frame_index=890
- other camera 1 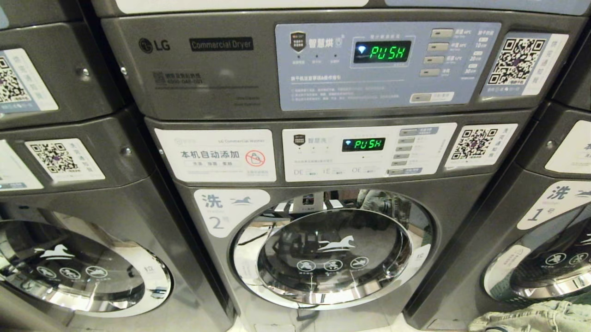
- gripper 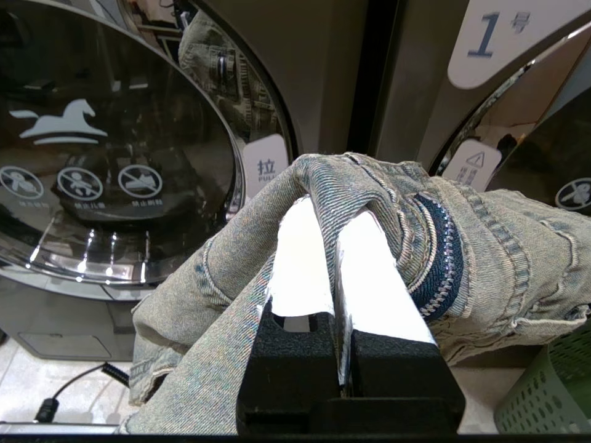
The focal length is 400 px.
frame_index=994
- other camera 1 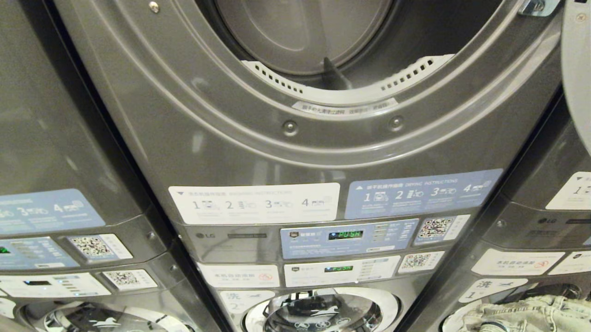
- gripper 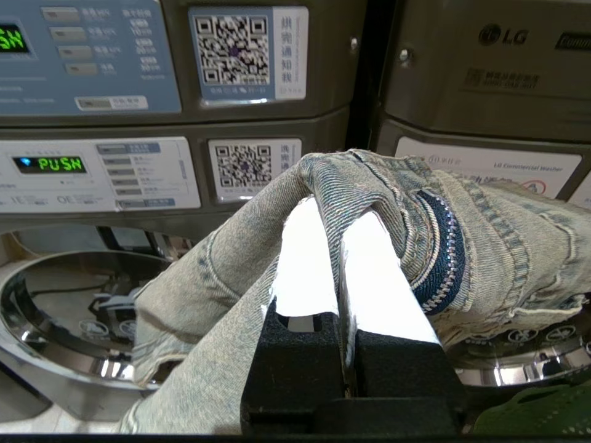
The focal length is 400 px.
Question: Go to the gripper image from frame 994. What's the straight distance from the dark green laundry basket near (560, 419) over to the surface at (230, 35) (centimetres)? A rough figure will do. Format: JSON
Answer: {"answer_cm": 126}

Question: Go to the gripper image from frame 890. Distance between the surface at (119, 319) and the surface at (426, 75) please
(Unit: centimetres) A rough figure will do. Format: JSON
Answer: {"answer_cm": 66}

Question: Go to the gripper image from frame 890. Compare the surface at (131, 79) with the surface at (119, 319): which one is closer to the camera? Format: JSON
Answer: {"answer": "surface at (131, 79)"}

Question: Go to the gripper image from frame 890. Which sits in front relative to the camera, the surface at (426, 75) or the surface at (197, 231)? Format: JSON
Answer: {"answer": "surface at (426, 75)"}

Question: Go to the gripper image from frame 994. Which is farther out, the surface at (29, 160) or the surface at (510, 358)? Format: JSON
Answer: {"answer": "surface at (510, 358)"}

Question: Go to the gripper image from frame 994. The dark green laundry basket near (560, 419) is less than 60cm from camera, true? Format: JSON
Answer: {"answer": false}

